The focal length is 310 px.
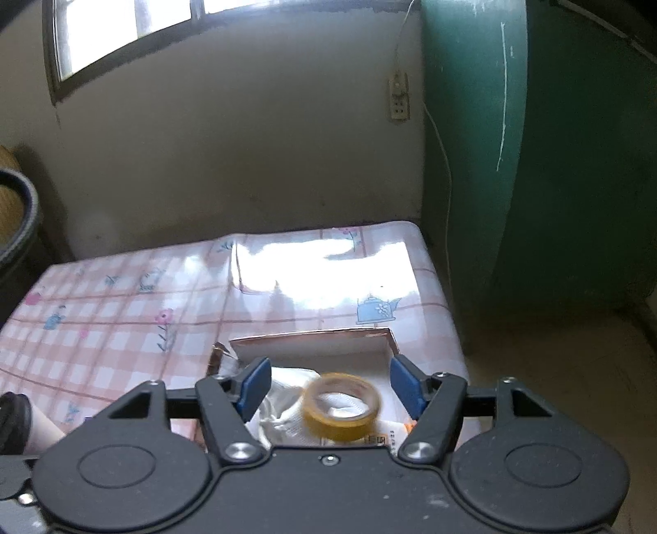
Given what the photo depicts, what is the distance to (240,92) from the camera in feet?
2.67

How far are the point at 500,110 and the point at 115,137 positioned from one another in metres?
1.22

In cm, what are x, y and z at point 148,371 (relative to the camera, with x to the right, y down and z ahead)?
(-22.8, 9.8, 31.5)

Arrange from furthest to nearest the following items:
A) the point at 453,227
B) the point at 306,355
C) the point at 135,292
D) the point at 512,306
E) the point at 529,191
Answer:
the point at 453,227 → the point at 512,306 → the point at 529,191 → the point at 135,292 → the point at 306,355

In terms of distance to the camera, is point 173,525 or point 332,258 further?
point 332,258

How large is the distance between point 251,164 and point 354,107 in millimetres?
411

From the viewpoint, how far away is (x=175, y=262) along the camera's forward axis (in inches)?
18.68

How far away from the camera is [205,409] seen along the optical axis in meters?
0.07

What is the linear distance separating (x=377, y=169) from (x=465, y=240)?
1.518ft

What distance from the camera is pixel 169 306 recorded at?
395mm

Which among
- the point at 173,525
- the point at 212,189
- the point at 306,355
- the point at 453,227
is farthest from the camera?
the point at 212,189

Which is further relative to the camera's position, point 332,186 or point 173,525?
point 332,186

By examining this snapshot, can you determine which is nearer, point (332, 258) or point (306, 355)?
point (306, 355)

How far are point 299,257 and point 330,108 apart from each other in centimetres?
70.8

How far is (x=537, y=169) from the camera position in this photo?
46.7 centimetres

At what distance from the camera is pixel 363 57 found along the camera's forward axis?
2.528ft

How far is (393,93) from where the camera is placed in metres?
0.82

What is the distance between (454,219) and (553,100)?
1.588ft

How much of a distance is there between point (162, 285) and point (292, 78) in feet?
2.58

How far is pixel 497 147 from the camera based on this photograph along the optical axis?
505mm

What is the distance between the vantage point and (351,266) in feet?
1.40

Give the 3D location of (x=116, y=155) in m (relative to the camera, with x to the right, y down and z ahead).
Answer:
(-0.835, -0.518, 0.861)

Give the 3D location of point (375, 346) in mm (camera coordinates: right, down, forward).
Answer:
(43, 57, 309)
